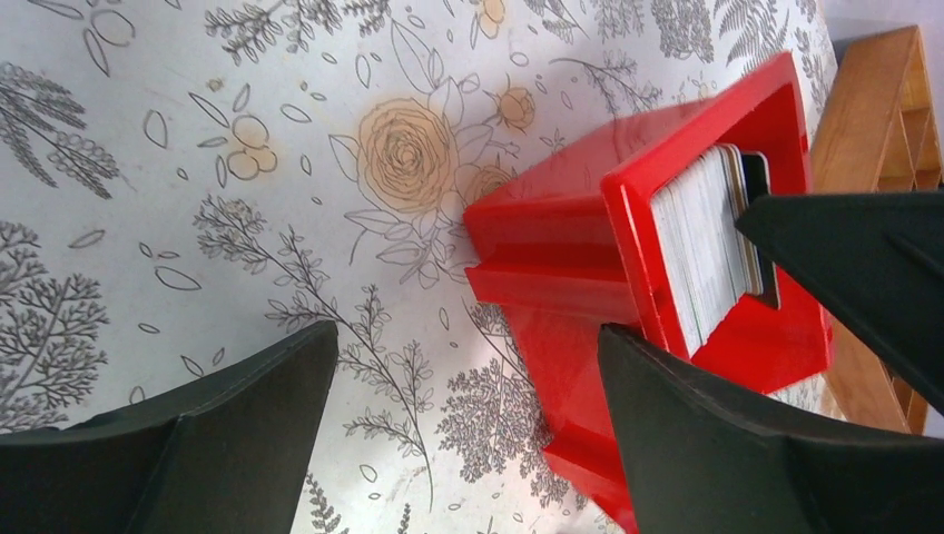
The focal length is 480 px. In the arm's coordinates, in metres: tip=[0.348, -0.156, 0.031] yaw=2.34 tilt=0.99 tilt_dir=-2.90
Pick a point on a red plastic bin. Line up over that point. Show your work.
Red plastic bin: at (561, 228)
Going straight down, the gripper lands at: (419, 320)
Gap right in the image: about 0.019 m
Gap up in the image: about 0.032 m
Image right, in the arm's axes = (cos(yaw), sin(yaw)) = (cos(2.34), sin(2.34)) = (-0.696, 0.718)
Image up, in the arm's axes = (-sin(yaw), cos(yaw)) = (-0.718, -0.696)
Move = gap right * image right + gap up * image up = 0.019 * (-0.696, 0.718) + 0.032 * (-0.718, -0.696) = (-0.036, -0.009) m
Goal = tip + move = (0.348, -0.156) + (-0.036, -0.009) = (0.312, -0.165) m
Length of the move = sqrt((-0.036)^2 + (-0.009)^2) = 0.037 m
Lined up before the move (within 0.02 m)? 0.037 >= 0.02, so no
